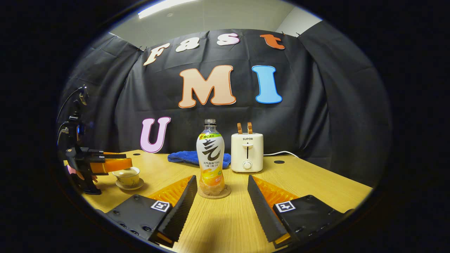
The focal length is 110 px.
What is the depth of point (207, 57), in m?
0.743
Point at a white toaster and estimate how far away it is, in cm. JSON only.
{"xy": [247, 143], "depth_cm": 40.9}
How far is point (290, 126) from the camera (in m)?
0.705
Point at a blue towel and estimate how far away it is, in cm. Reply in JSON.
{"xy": [183, 156], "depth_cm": 53.5}
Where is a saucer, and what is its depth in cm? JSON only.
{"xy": [139, 185], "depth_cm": 22.0}
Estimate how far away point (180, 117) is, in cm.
79.1
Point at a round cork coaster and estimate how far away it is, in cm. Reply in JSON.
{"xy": [225, 192], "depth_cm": 26.5}
